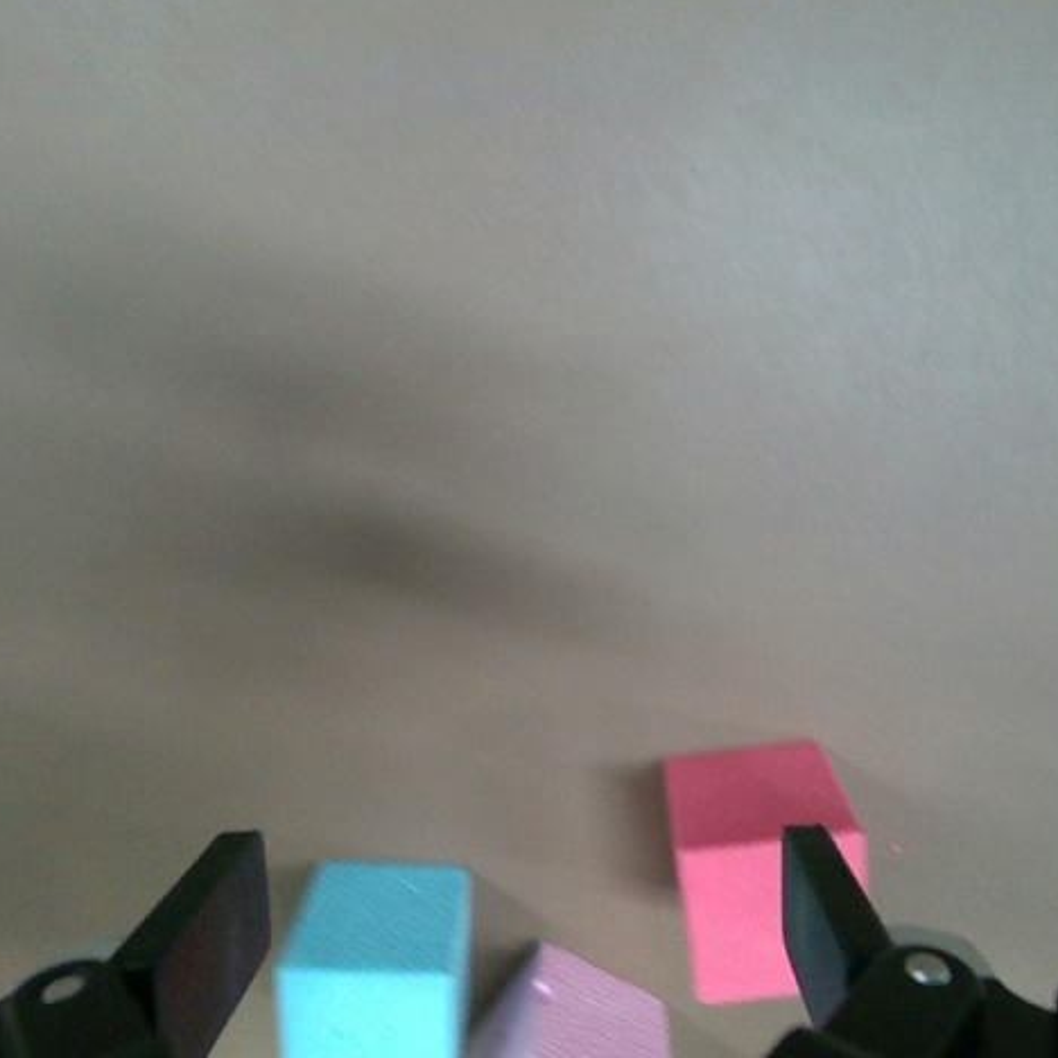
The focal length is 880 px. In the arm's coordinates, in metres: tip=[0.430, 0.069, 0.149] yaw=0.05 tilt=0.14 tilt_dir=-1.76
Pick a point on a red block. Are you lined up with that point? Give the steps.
Red block: at (731, 796)
Where the gripper would land: (564, 575)
Gap right in the image ~ 0.058 m
Gap up in the image ~ -0.072 m
Image right, in the arm's axes = (cos(yaw), sin(yaw)) = (cos(0.05), sin(0.05)) = (0.999, 0.050)
Image up, in the arm's axes = (-sin(yaw), cos(yaw)) = (-0.050, 0.999)
Move = gap right * image right + gap up * image up = 0.058 * (0.999, 0.050) + (-0.072) * (-0.050, 0.999) = (0.062, -0.069) m
Goal = tip + move = (0.430, 0.069) + (0.062, -0.069) = (0.492, 0.000) m
Length of the move = sqrt(0.062**2 + (-0.069)**2) = 0.093 m
Lined up (within 0.02 m)? 0.093 >= 0.02, so no
